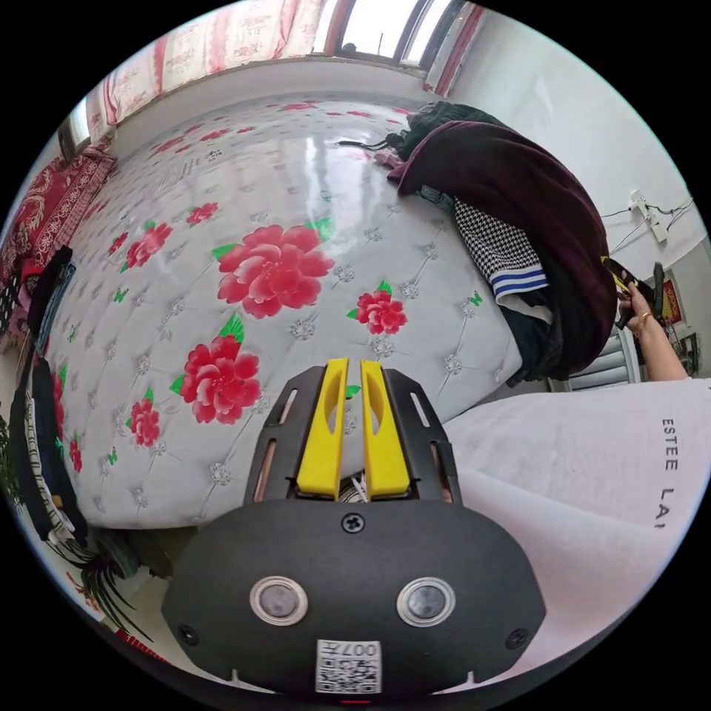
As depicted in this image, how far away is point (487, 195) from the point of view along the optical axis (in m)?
0.296

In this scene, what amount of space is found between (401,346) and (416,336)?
2.9 centimetres

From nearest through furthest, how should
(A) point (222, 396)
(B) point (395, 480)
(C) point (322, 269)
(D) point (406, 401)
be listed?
(B) point (395, 480), (D) point (406, 401), (A) point (222, 396), (C) point (322, 269)

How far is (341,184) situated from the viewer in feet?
1.165

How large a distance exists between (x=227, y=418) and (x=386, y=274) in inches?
11.90

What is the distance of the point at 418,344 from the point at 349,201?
315 mm

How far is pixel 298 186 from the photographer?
337 millimetres

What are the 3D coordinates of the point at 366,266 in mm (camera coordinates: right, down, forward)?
(13, -147, 304)

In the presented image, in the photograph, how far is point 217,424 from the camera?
0.714 ft

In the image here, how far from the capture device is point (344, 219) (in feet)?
1.065

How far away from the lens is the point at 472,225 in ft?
1.114

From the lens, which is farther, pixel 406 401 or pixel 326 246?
pixel 326 246

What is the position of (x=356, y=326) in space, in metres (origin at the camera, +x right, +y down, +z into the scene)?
(-0.002, -0.048, 0.277)

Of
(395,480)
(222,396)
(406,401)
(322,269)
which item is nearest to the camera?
(395,480)

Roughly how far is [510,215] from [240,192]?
1.888 ft

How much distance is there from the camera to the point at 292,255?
0.289 meters

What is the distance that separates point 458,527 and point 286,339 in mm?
258

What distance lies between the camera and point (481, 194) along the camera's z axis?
11.91 inches

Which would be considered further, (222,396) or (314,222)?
(314,222)

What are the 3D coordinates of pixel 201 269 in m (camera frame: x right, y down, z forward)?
(-0.254, -0.149, 0.261)

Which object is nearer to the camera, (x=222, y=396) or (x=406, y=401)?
(x=406, y=401)

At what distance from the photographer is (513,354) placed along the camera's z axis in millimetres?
323

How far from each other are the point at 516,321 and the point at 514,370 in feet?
0.313
